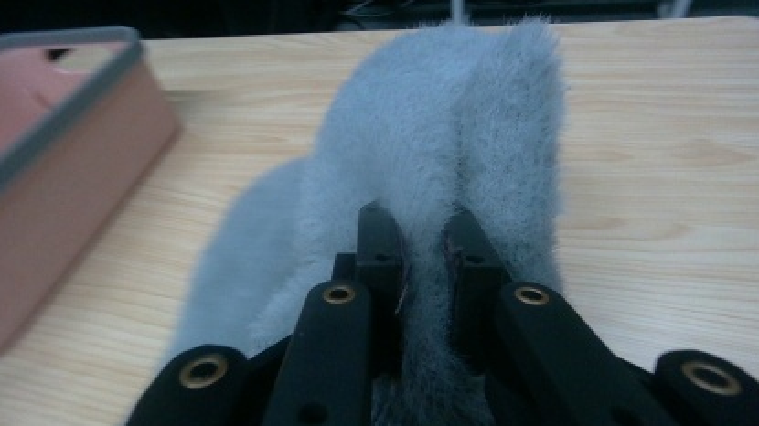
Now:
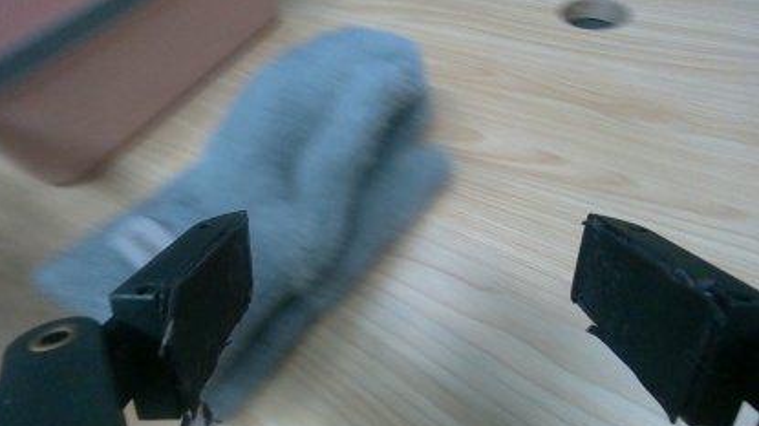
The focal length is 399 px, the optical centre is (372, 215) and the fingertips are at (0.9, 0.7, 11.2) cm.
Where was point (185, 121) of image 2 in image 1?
[108, 255]
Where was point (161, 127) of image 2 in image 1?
[81, 267]
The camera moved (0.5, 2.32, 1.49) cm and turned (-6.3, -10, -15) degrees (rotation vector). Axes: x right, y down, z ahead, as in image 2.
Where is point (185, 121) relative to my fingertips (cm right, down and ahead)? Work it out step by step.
Same point in image 1: (108, 255)
Lens distortion: small
Without the rotation = (108, 255) rotated by (6.3, 10, 15) degrees = (201, 155)
Shift in y = 155 - 121 = 34 px
Pixels from centre = 155 - 215 = -60 px
Depth = (focal length · move down - pixels from centre · move ahead) / shift = (399 · 2.32 - (-60) · 1.49) / 34 = (925.68 - (-89.4)) / 34 = 1015.08 / 34 = 29.9 cm
Right of the camera = (x - centre x) · depth / focal length = (185 - 372) · 29.9 / 399 = -14.0 cm
Down from the camera = (y - centre y) · depth / focal length = (121 - 215) · 29.9 / 399 = -7.0 cm
Offset = (right, down, depth) - fingertips = (-14.0, -7.0, 29.9) - (0.9, 0.7, 11.2) = (-14.9, -7.7, 18.7) cm
Would the fingertips close on that exact spot? no
